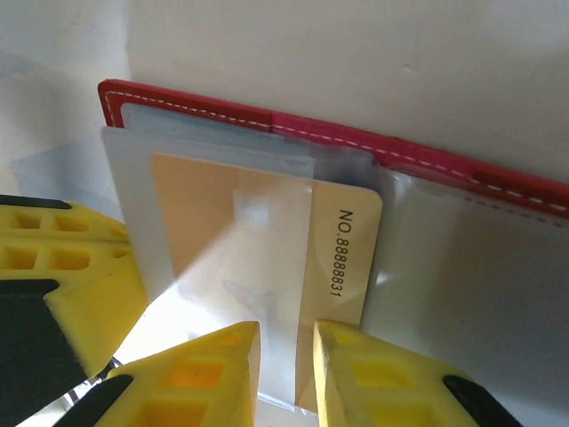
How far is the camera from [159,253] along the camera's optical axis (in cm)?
10.5

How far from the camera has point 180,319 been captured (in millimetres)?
122

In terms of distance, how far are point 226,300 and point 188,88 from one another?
0.060 m

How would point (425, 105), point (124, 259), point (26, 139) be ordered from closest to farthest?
point (425, 105) < point (124, 259) < point (26, 139)

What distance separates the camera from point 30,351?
0.295 ft

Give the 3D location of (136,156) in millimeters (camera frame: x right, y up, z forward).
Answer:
(-37, 15, 89)

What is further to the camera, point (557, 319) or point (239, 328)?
point (239, 328)

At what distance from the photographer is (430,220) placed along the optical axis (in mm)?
66

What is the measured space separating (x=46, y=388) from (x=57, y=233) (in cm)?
4.5

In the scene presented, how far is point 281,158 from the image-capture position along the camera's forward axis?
0.072 m

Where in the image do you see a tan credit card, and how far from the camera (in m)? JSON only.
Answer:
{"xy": [342, 258], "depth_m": 0.077}

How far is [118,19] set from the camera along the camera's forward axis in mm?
91

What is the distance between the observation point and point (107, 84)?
0.328ft

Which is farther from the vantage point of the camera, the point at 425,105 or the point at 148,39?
the point at 148,39

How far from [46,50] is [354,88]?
0.110 m

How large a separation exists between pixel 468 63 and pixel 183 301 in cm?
10.0

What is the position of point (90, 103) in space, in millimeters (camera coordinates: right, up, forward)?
(-65, 37, 117)

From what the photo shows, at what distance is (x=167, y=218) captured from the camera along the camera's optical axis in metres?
0.095
